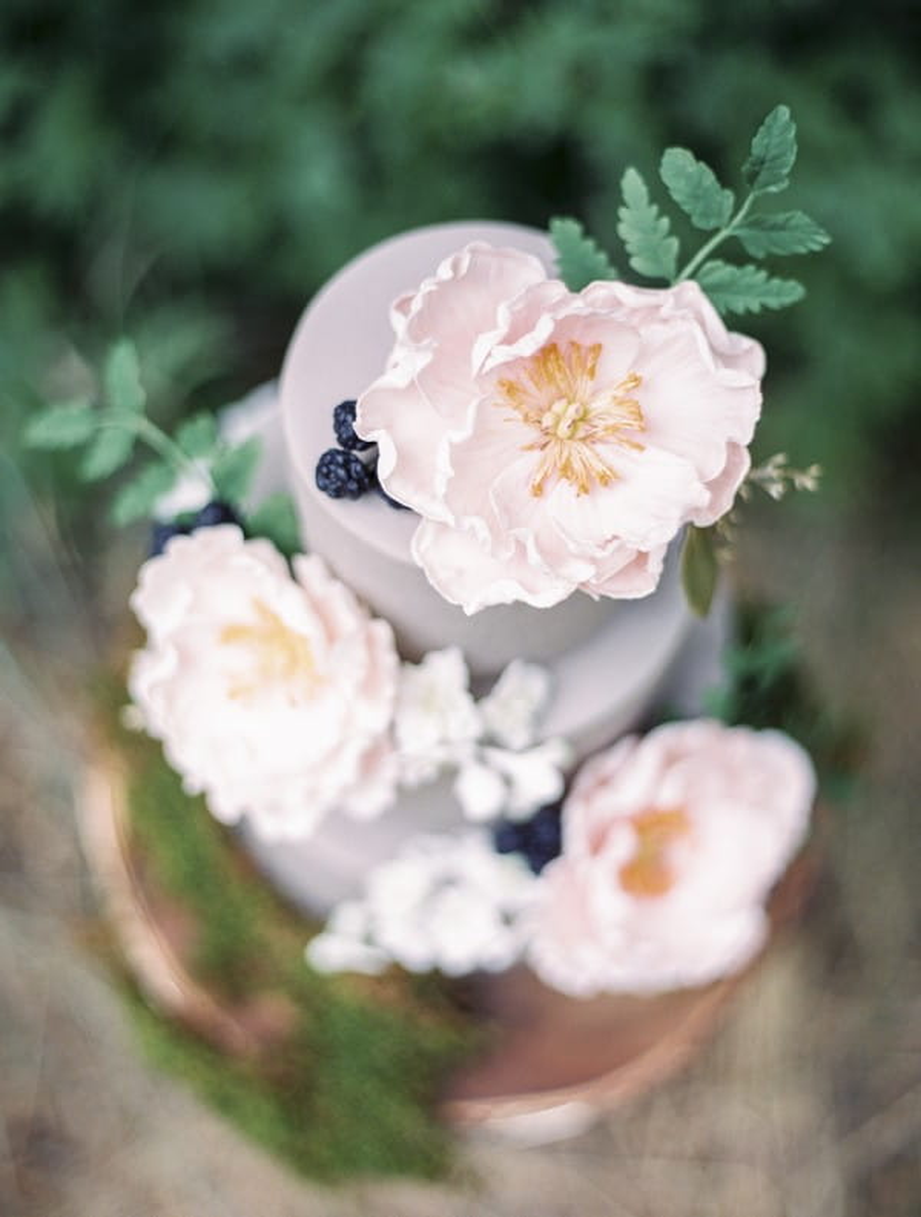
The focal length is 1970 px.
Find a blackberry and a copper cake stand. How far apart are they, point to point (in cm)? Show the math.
Blackberry: at (531, 837), depth ≈ 69.7 cm
Copper cake stand: at (522, 1013), depth ≈ 80.2 cm
Offset in the image plane ≈ 8.4 cm
Depth offset = 80.2 - 69.7 = 10.5 cm
Straight-line distance = sqrt(offset in the image plane^2 + depth offset^2) = sqrt(8.4^2 + 10.5^2) = 13.4 cm
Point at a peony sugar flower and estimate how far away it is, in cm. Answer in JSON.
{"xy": [556, 427], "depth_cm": 55.0}
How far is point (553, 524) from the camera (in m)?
0.548
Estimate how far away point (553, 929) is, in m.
0.700
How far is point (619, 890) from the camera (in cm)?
68.0
